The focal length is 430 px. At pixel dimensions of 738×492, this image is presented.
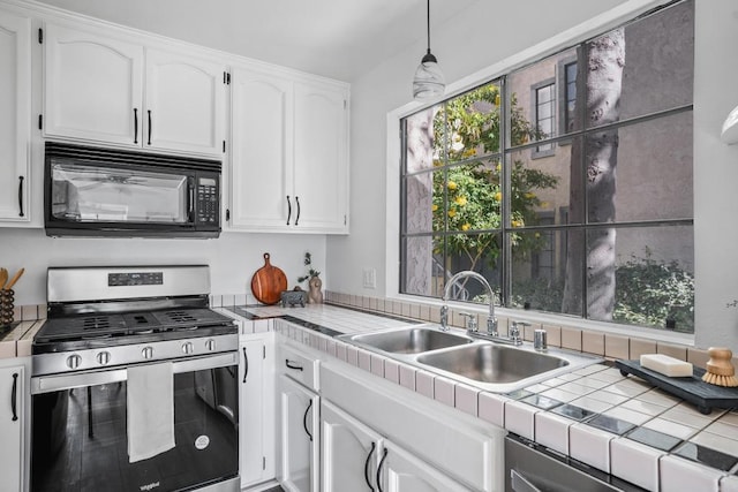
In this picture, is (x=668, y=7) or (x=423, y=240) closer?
(x=668, y=7)

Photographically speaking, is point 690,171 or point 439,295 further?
point 439,295

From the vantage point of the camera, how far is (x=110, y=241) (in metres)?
2.38

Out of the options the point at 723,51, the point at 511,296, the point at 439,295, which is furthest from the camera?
the point at 439,295

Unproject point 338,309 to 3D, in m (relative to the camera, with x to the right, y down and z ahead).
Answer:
(-0.19, 0.39, 2.65)

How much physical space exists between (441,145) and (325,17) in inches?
33.8

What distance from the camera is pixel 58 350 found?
1.70 metres

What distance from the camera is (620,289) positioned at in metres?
1.52

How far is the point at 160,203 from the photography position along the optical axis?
2.24m

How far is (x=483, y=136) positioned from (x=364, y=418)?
54.5 inches

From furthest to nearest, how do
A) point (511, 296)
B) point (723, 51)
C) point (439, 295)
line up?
point (439, 295)
point (511, 296)
point (723, 51)

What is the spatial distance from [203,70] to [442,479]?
2314 millimetres

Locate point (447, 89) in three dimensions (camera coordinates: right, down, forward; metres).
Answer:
(0.39, -0.77, 2.10)

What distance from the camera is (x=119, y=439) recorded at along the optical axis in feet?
5.88

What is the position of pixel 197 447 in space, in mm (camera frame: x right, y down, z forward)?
(-788, 929, 1975)

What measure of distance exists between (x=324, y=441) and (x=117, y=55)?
6.93 ft

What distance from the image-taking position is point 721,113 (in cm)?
119

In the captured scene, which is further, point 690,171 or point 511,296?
point 511,296

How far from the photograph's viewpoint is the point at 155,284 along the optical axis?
2.42 metres

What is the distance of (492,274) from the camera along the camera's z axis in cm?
201

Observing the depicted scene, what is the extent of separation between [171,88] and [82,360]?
1.42m

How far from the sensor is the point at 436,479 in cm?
121

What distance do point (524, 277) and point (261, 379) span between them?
4.62 ft
